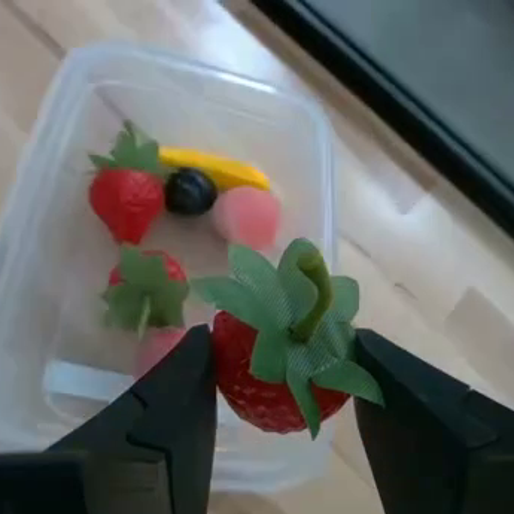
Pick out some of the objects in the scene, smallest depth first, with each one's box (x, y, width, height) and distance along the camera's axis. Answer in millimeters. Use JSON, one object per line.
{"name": "pink round fruit", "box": [212, 186, 70, 64], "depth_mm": 221}
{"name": "black round fruit", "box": [164, 167, 54, 49], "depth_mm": 225}
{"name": "yellow toy banana", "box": [159, 146, 111, 45], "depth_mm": 238}

